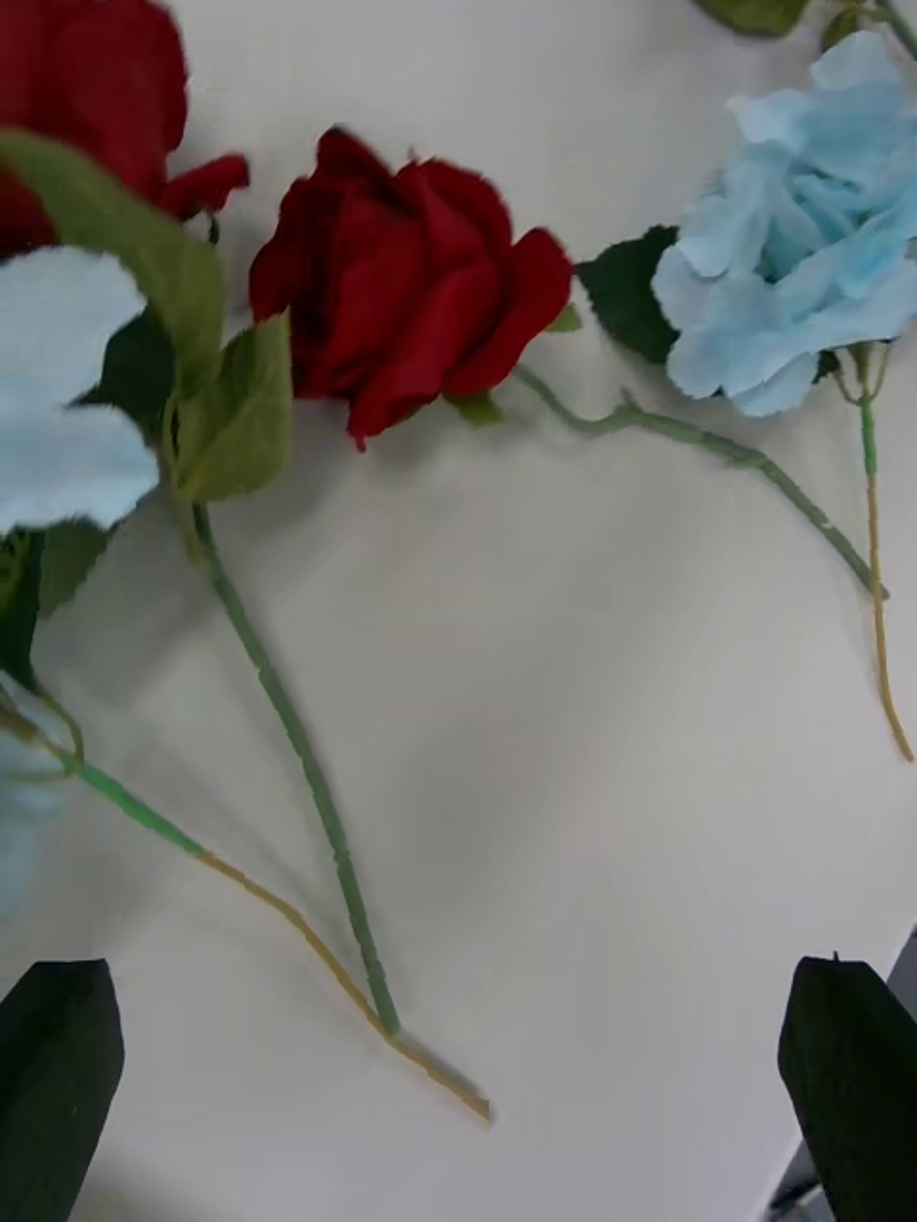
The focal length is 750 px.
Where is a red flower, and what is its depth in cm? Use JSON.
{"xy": [409, 277], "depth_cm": 18.9}
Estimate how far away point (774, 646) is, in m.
0.324
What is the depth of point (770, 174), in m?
0.251
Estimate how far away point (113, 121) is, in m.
0.170
